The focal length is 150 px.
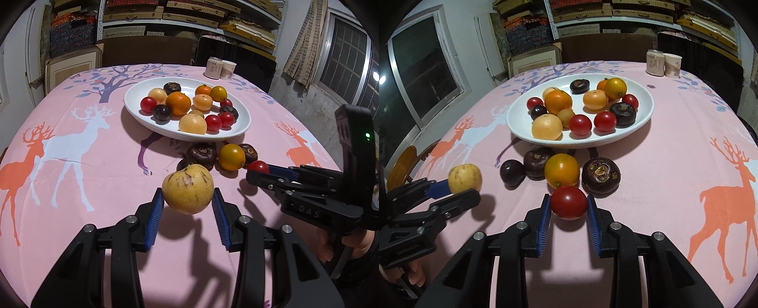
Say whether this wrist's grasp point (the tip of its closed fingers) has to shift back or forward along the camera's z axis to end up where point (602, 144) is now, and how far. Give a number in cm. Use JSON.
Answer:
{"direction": "forward", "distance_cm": 3.3}

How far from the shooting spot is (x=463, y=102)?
40.25 inches

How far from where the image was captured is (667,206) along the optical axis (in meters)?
0.120

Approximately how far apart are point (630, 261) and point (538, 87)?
0.348m

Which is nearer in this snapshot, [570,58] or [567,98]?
[567,98]

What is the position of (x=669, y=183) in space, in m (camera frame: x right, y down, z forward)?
(0.114, 0.025, 0.136)

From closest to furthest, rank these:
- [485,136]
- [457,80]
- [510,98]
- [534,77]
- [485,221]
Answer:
[485,221], [485,136], [510,98], [534,77], [457,80]

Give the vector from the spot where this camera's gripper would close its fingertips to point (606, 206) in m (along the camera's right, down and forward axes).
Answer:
(0.035, 0.008, 0.008)

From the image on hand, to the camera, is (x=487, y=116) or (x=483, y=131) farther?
(x=487, y=116)

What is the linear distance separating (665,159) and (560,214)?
0.145 m

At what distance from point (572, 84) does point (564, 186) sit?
0.843 ft

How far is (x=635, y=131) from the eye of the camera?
0.199 metres

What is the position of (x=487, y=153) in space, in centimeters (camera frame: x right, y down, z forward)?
(-14.6, -1.5, 23.1)

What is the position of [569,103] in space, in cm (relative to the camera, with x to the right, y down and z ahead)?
(0.0, -9.3, 21.9)

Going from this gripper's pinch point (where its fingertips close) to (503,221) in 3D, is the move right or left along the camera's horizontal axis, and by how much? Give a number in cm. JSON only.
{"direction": "left", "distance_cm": 7.5}

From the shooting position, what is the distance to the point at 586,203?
11.3 centimetres

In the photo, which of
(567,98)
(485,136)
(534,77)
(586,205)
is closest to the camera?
(586,205)

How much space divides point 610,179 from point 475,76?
1.578 m

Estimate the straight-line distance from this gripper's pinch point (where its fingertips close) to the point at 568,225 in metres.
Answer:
0.026

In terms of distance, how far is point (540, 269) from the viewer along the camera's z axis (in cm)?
10.4

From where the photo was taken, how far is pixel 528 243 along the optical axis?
6.7 centimetres

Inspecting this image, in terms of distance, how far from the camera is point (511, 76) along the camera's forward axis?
1341 millimetres

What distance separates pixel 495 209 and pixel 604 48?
4.518 ft

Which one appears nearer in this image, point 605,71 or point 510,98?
point 510,98

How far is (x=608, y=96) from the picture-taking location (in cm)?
21.8

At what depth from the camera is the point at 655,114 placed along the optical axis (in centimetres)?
22.2

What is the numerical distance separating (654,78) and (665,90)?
3.78 inches
